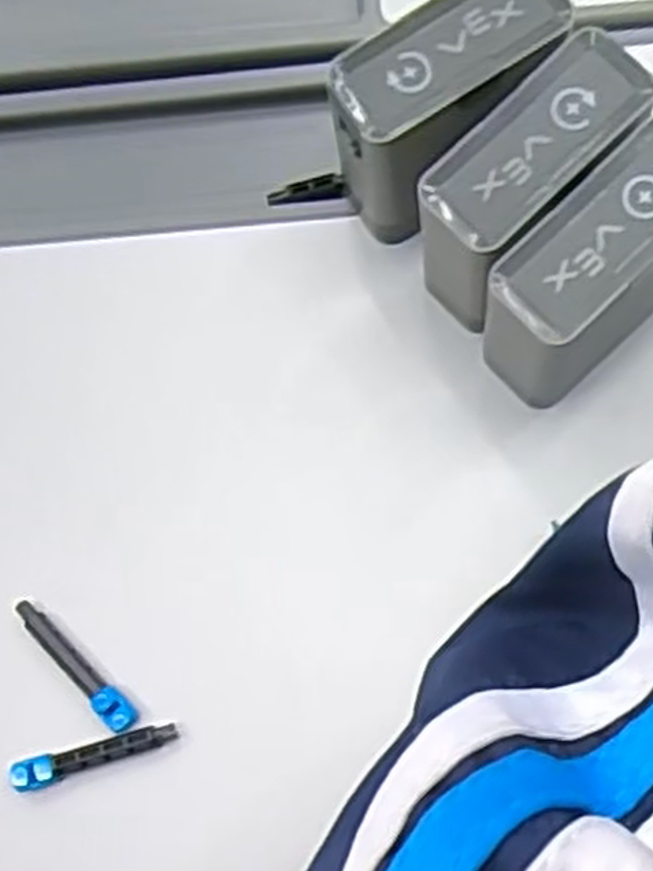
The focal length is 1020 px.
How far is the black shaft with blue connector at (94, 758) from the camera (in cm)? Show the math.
Edge pixels: (9, 781), (179, 732)
Actual span ≈ 4.5 cm
Span in pixels = √((179 - 9)² + (781 - 732)²) = 177 px
Distance = focal length · actual span / span in pixels = 1020 · 4.5 / 177 = 25.9 cm
